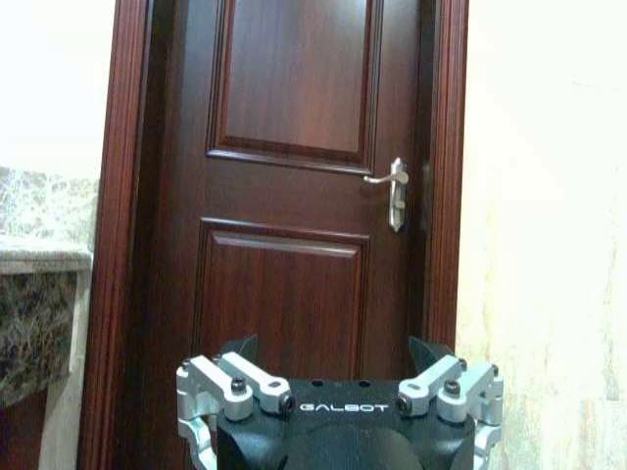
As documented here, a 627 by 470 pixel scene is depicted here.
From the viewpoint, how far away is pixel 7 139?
0.688m

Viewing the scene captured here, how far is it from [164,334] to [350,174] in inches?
22.37

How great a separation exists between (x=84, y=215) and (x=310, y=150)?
0.532 metres

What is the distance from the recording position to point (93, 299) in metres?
0.678

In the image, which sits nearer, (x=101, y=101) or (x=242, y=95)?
(x=101, y=101)

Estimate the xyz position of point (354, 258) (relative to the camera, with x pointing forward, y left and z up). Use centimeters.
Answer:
(84.9, -9.3, -3.7)

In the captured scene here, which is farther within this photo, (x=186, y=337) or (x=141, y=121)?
(x=186, y=337)

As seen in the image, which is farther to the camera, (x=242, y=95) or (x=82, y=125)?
(x=242, y=95)

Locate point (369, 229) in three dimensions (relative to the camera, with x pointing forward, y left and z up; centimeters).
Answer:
(85.6, -13.5, 2.2)

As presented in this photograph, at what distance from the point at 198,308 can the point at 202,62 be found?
48.4cm

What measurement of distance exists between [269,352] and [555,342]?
27.75 inches

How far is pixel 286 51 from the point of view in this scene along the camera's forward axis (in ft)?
2.821

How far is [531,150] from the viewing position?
0.797 meters

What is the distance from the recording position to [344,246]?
2.785 ft

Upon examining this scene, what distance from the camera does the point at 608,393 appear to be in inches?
30.55

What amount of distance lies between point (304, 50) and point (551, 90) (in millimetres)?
641

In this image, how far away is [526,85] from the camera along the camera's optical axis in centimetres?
80.6

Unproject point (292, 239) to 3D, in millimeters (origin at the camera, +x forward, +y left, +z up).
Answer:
(838, 70, 2)

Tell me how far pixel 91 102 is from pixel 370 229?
70.0cm

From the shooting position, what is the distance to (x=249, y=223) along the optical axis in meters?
0.831

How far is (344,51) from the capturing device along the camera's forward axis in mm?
873
